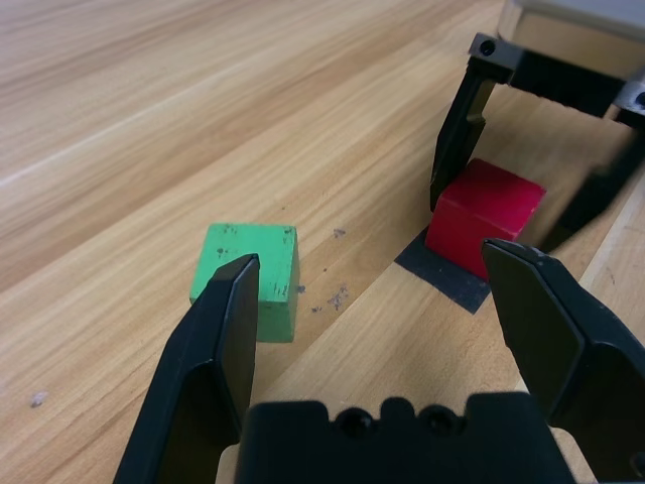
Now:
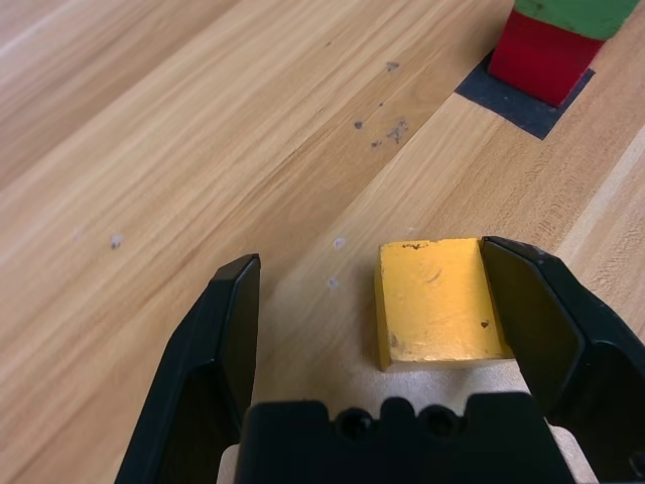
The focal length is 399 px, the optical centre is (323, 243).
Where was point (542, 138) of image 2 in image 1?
[473, 312]
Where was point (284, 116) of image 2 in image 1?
hidden
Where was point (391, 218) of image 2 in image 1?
[323, 389]
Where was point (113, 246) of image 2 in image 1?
[33, 405]
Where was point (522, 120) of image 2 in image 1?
[455, 293]
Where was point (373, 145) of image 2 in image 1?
[313, 311]
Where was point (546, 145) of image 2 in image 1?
[477, 320]
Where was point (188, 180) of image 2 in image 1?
[128, 335]
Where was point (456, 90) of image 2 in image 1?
[395, 260]
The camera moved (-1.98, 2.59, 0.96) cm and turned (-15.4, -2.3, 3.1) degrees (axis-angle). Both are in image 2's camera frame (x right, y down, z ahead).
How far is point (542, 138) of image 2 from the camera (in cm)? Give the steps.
Same point in image 1: (473, 312)
Lens distortion: small
With the camera's turn undone = (473, 312) rotated by (15.4, 2.3, -3.1) degrees = (491, 195)
Shift in y = 195 − 138 = 57 px
Pixels from centre = 195 − 243 = -48 px
Depth = (focal length × move down − pixels from centre × move ahead) ÷ shift = (399 × 2.59 − (-48) × 0.96) ÷ 57 = (1033.41 − (-46.08)) ÷ 57 = 1079.49 ÷ 57 = 18.9 cm
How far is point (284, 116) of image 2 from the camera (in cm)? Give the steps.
Same point in image 1: hidden, so can't triangulate
Depth by eye ≈ 19.7 cm
